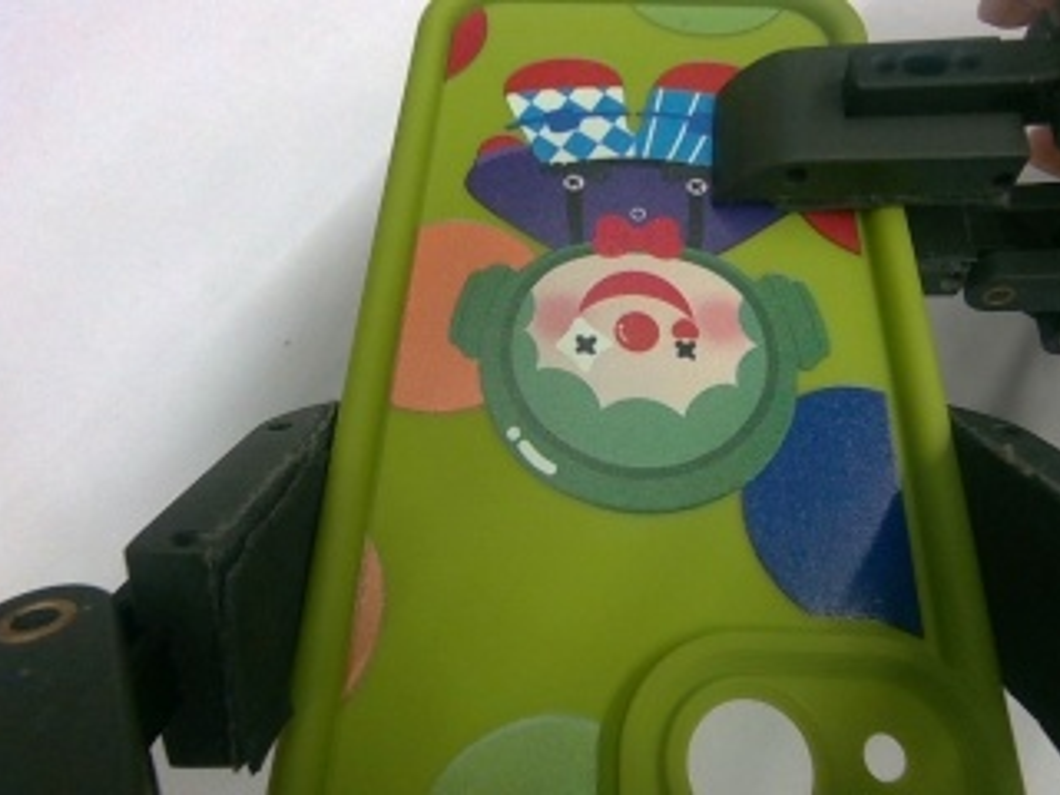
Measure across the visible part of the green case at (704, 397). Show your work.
True span ≈ 6.6 cm
Endpoints: (346, 397), (942, 397)
Apparent span = 942 - 346 = 596 px
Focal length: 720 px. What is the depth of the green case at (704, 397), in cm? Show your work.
Depth = focal length × true span / apparent span = 720 × 6.6 / 596 = 8.0 cm
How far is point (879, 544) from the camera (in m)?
0.07
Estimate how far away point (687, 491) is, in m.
0.08
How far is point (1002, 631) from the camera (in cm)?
7.0
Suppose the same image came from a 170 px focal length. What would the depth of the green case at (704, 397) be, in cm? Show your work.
Depth = focal length × true span / apparent span = 170 × 6.6 / 596 = 1.9 cm
